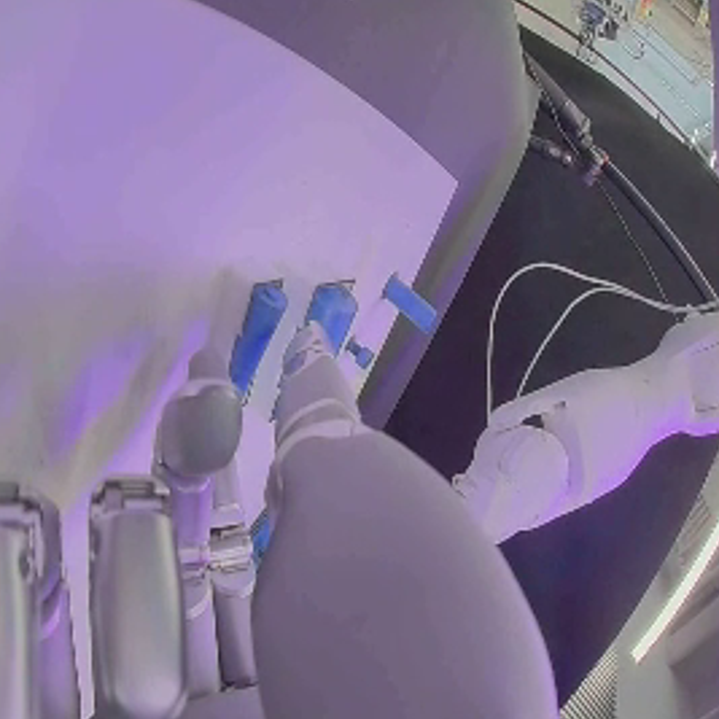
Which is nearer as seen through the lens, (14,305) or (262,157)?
(14,305)

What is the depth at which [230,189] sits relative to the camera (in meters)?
0.113

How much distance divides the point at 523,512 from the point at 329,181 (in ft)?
1.049

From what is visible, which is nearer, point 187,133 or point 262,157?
point 187,133

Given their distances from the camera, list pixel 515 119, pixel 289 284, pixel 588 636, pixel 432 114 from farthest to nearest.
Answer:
pixel 588 636, pixel 515 119, pixel 432 114, pixel 289 284

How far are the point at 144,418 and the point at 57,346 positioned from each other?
0.160ft

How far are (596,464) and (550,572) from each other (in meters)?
0.719

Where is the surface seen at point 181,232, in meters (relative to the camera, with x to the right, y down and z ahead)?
(-0.052, -0.033, 0.102)

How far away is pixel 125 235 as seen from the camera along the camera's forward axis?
0.084 metres

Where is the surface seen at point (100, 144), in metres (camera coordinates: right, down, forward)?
(-0.057, -0.045, 0.068)

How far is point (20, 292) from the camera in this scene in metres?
0.062

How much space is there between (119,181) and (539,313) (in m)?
0.741

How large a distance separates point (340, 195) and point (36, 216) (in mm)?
134

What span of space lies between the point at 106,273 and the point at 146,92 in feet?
0.131

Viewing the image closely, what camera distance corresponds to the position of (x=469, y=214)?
18.15 inches

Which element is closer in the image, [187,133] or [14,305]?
[14,305]

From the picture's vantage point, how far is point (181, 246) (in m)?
0.104

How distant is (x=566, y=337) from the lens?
690 mm

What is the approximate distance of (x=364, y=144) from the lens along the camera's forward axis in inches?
6.75

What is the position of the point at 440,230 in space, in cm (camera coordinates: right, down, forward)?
(8.2, -10.4, 36.4)

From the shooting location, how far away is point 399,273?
31.2 cm

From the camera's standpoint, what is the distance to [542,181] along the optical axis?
0.675 m

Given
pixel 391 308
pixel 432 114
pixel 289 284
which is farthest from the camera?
pixel 391 308
